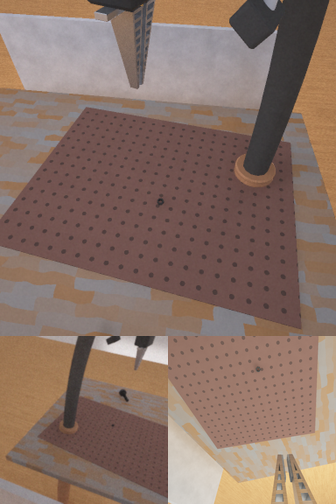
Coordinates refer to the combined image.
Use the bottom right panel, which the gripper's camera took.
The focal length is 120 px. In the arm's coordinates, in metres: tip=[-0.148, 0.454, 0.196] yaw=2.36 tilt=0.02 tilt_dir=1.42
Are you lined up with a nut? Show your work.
Nut: pixel (257, 370)
Going straight down, the gripper lands at: (270, 372)
Gap right in the image ≈ -0.040 m
Gap up in the image ≈ 0.009 m
Image right, in the arm's axes = (cos(yaw), sin(yaw)) = (cos(2.36), sin(2.36)) = (-0.710, 0.704)
Image up, in the arm's axes = (-sin(yaw), cos(yaw)) = (-0.704, -0.710)
Move = gap right × image right + gap up × image up = -0.040 × (-0.710, 0.704) + 0.009 × (-0.704, -0.710) = (0.022, -0.035) m
Target = tip + move = (-0.148, 0.454) + (0.022, -0.035) = (-0.126, 0.419) m
Distance to move = √(0.022² + (-0.035)²) = 0.041 m
Lined up (within 0.02 m)? 0.041 ≥ 0.02, so no
